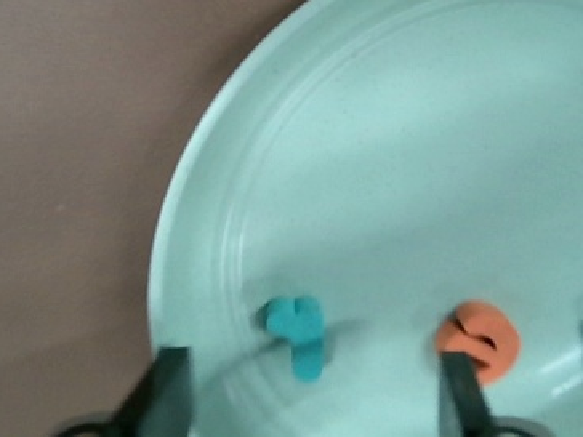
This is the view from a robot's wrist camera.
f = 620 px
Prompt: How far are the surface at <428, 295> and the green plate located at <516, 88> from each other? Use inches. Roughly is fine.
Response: It comes to 3in.

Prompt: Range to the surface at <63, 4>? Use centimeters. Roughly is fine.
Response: It's 15cm away.

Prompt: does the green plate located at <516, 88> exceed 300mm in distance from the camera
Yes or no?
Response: No.

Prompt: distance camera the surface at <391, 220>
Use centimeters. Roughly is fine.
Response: Depth: 18cm.

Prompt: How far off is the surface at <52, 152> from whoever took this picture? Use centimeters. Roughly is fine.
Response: The camera is 17cm from the surface at <52, 152>.

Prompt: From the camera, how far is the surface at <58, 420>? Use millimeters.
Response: I'd say 202mm.

